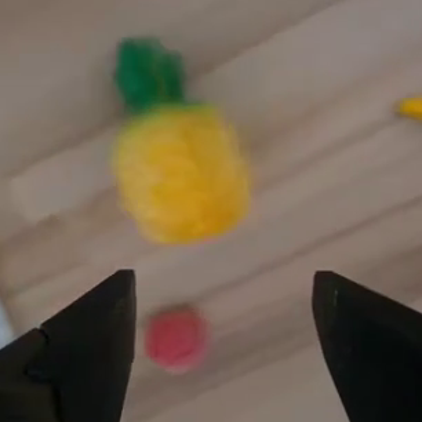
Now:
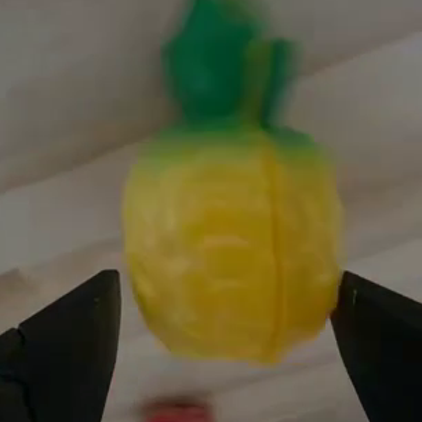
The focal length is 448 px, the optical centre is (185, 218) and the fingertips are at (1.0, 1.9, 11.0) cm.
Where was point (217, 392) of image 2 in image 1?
[200, 301]
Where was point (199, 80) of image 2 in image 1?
[133, 85]
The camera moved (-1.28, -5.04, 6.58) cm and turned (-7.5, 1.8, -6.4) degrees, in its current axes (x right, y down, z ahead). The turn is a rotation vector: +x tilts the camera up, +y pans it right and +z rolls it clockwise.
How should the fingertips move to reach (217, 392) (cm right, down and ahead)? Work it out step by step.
Match in image 1: (200, 301)
Lens distortion: small
Corrected for the turn = (200, 301) rotated by (7.5, -1.8, 6.4) degrees = (180, 242)
Shift in y = 242 − 392 = -150 px
Pixels from centre = 242 − 218 = 24 px
Depth = (focal length × move down − pixels from centre × move ahead) ÷ shift = (448 × (-5.04) − 24 × 6.58) ÷ (-150) = (-2257.92 − 157.92) ÷ (-150) = -2415.84 ÷ (-150) = 16.1 cm
Right of the camera = (x − centre x) × depth ÷ focal length = (217 − 185) × 16.1 ÷ 448 = 1.2 cm
Down from the camera = (y − centre y) × depth ÷ focal length = (392 − 218) × 16.1 ÷ 448 = 6.3 cm
Offset = (right, down, depth) − fingertips = (1.2, 6.3, 16.1) − (1.0, 1.9, 11.0) = (0.2, 4.4, 5.1) cm
If I closed now, would that point be between the fingertips? no
